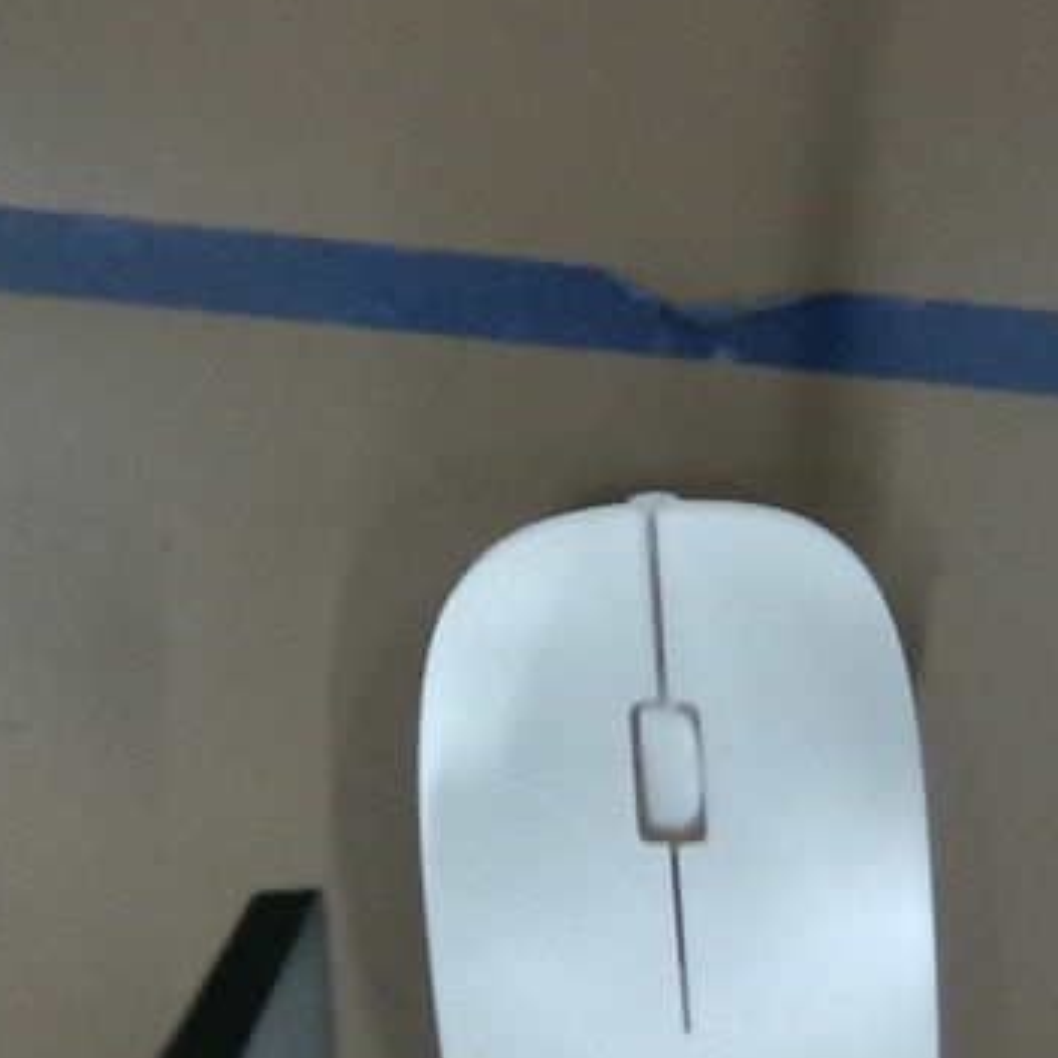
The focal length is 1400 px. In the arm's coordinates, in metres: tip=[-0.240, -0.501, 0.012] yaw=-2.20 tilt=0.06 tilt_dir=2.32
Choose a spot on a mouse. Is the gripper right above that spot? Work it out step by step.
Mouse: at (679, 917)
Going straight down, the gripper lands at: (745, 911)
Offset right in the picture ≈ -0.007 m
Offset up in the picture ≈ 0.003 m
Picture right, in the arm's axes = (cos(yaw), sin(yaw)) = (cos(-2.20), sin(-2.20)) = (-0.589, -0.808)
Picture up, in the arm's axes = (-sin(yaw), cos(yaw)) = (0.808, -0.589)
Move = offset right · picture right + offset up · picture up = -0.007 · (-0.589, -0.808) + 0.003 · (0.808, -0.589) = (0.007, 0.004) m
Target = tip + move = (-0.240, -0.501) + (0.007, 0.004) = (-0.233, -0.497) m
Distance to move = √(0.007² + 0.004²) = 0.008 m
Lined up (within 0.02 m)? 0.008 < 0.02, so yes
